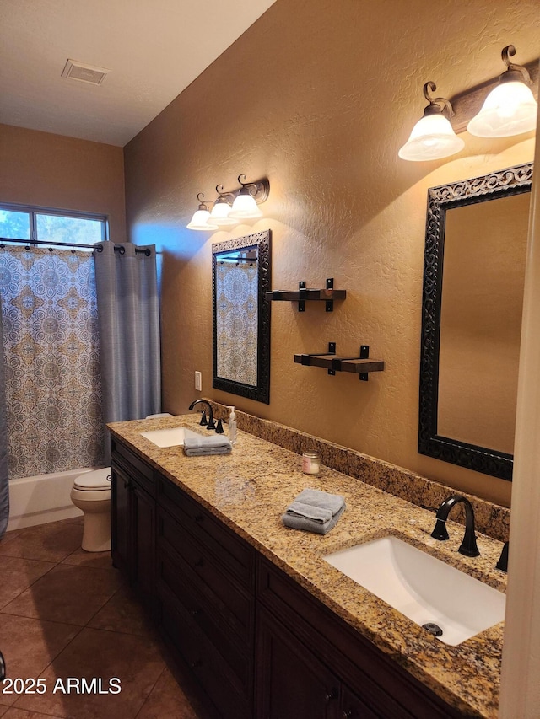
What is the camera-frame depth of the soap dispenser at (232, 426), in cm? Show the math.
Edge pixels: (232, 406), (232, 444)
Physical size across the line of sight ≈ 18.5 cm
Size in pixels = 444 - 406 = 38 px
Focal length ≈ 480 px
Depth = focal length · physical size / size in pixels = 480 · 18.5 / 38 = 233.7 cm
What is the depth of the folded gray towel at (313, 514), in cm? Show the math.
Edge pixels: (287, 507), (340, 517)
Physical size across the line of sight ≈ 15.7 cm
Size in pixels = √((340 - 287)² + (517 - 507)²) = 54 px
Depth = focal length · physical size / size in pixels = 480 · 15.7 / 54 = 139.6 cm
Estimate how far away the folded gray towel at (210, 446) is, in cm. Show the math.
Edge pixels: (182, 446), (231, 444)
Physical size across the line of sight ≈ 21.6 cm
Size in pixels = √((231 - 182)² + (446 - 444)²) = 49 px
Depth = focal length · physical size / size in pixels = 480 · 21.6 / 49 = 211.6 cm
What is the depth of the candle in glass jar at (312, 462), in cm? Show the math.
Edge pixels: (311, 452), (311, 475)
Physical size across the line of sight ≈ 8.8 cm
Size in pixels = 475 - 452 = 23 px
Depth = focal length · physical size / size in pixels = 480 · 8.8 / 23 = 183.7 cm
